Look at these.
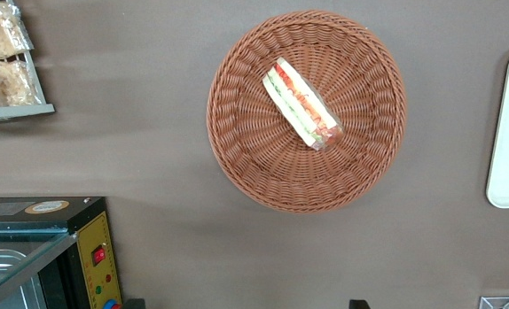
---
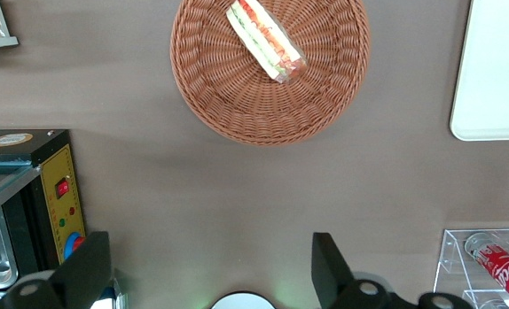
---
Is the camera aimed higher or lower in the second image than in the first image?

lower

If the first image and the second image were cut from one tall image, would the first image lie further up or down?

up

